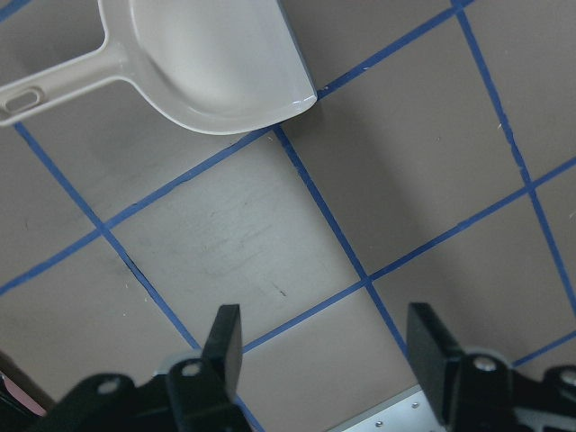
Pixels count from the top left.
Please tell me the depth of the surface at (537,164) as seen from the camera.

53.0 centimetres

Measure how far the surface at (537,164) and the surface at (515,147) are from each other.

4.0 centimetres

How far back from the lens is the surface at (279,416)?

60.9 centimetres

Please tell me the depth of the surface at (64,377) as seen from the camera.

55.6 centimetres

